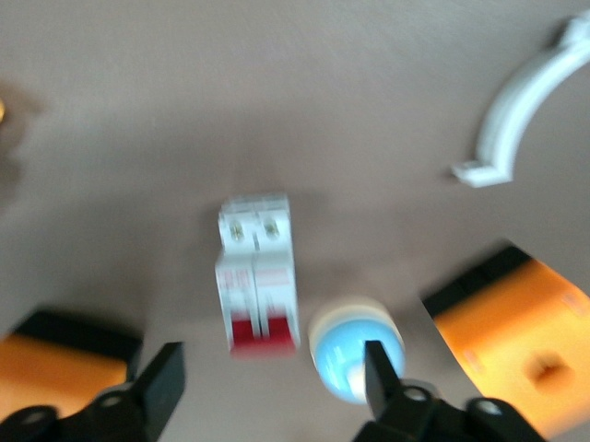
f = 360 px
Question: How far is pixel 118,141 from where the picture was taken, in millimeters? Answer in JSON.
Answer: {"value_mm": 207}

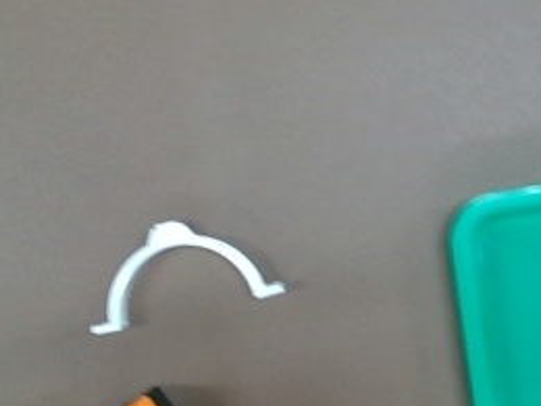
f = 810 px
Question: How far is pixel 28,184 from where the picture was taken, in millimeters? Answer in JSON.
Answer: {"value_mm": 667}

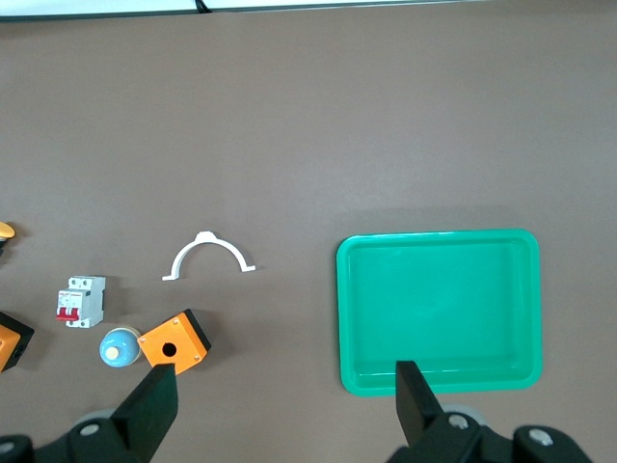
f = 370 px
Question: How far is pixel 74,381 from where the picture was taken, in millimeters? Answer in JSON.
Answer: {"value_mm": 624}

